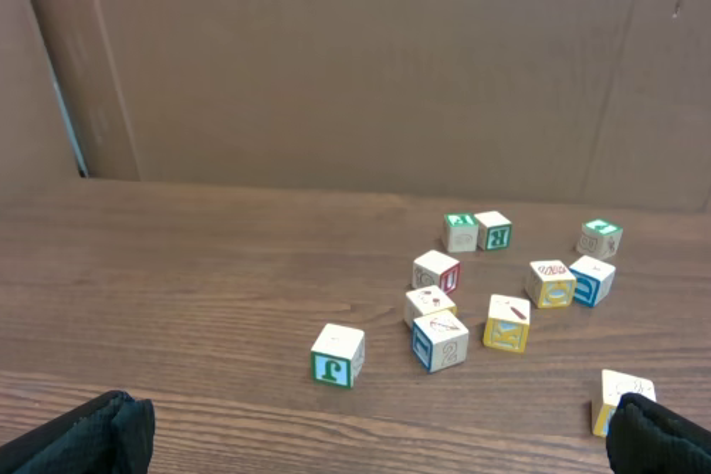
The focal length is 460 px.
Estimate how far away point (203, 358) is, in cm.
35.0
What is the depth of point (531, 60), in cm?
52.7
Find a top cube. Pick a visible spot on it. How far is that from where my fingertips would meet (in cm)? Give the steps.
Where the fingertips would meet: at (359, 420), depth ≈ 9.5 cm
Top cube: at (599, 240), depth ≈ 45.9 cm
Forward = object depth − fingertip depth = 45.9 − 9.5 = 36.4 cm
Right of the fingertips ≈ 23.6 cm
Down from the fingertips ≈ -5.1 cm
Total distance = √(forward² + right² + down²) = √(36.4² + 23.6² + (-5.1)²) = 43.7 cm
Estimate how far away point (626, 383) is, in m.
0.285
